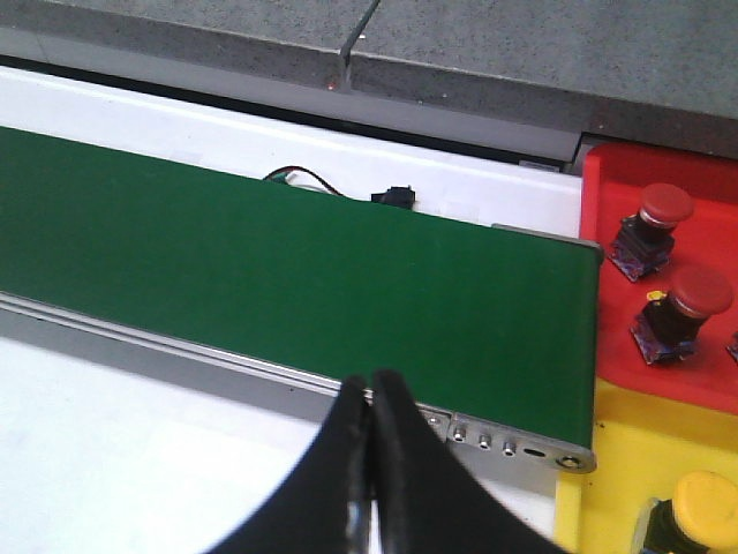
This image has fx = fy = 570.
How much space is there between your fingertips and the red button seen at (x=664, y=201)? Measure in cm. -> It's 37.4 cm.
Say whether I should move up or down, in my camera's view, to point at the yellow tray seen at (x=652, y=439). -> Shift down.
Suppose you drive the end effector forward by 20 cm. Would you still come up short of the yellow button seen at (x=706, y=499)? -> no
Is it a move to the right to line the TCP up with the yellow tray? -> yes
Depth of the yellow tray from the viewer? Measure in cm. -> 38.0 cm from the camera.
How far sideways must you move the gripper to be aligned with the yellow button seen at (x=706, y=499)? Measure in cm. -> 16.5 cm right, roughly.
